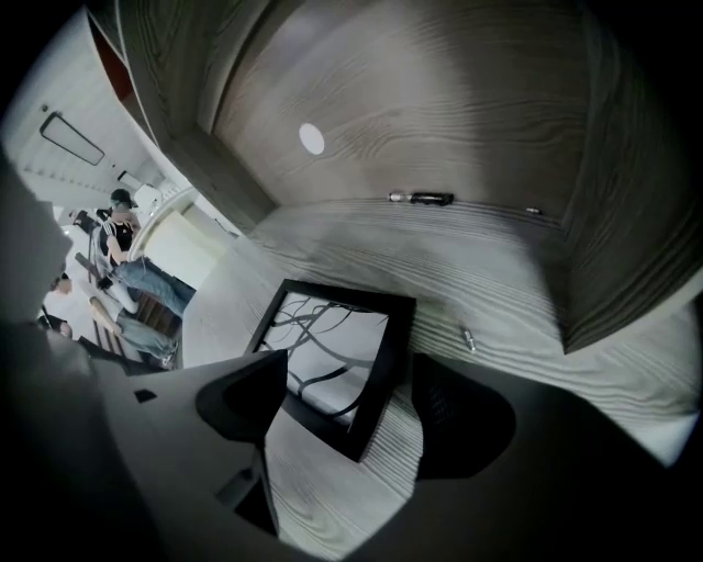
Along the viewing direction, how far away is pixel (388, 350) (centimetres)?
I'd say 10.8 centimetres.
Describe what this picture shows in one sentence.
A gripper reaches over a pale wood-grain surface with a black-framed picture of curving dark lines and a few small items on it, while people are visible in a bright room to the left.
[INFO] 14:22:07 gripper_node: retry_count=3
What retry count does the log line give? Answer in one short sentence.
The retry count is 3.
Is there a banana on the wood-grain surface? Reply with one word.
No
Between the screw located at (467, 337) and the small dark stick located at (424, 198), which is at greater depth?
The small dark stick is further away.
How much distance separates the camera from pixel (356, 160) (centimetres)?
Roughly 19.5 centimetres.
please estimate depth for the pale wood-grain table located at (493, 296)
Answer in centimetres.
Looks like 9.6 centimetres.
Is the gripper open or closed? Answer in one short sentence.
The gripper is open.
